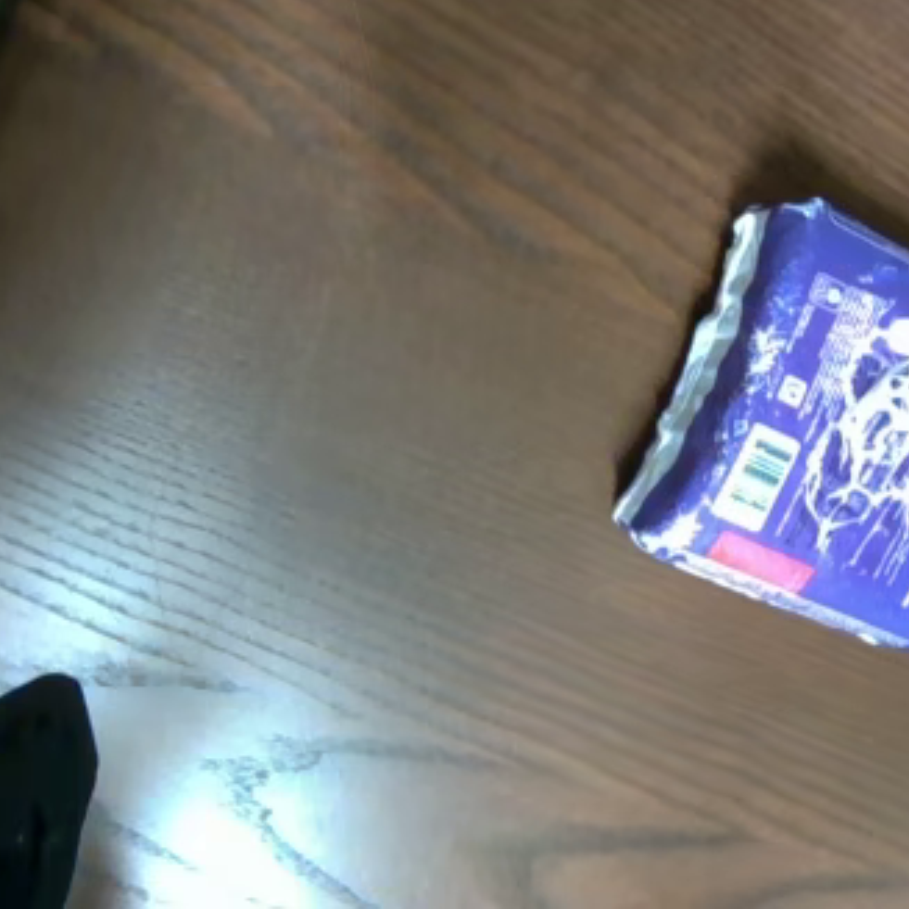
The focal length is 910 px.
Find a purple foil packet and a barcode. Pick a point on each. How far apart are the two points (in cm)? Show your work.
Purple foil packet: at (824, 490), depth ~ 30.2 cm
Barcode: at (754, 482), depth ~ 29.6 cm
Offset in the image plane ~ 2.5 cm
Depth offset = 30.2 - 29.6 = 0.6 cm
Distance = sqrt(offset in the image plane**2 + depth offset**2) = sqrt(2.5**2 + 0.6**2) = 2.6 cm
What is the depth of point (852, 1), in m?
0.341
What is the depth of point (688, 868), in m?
0.376
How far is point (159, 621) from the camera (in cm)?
31.2
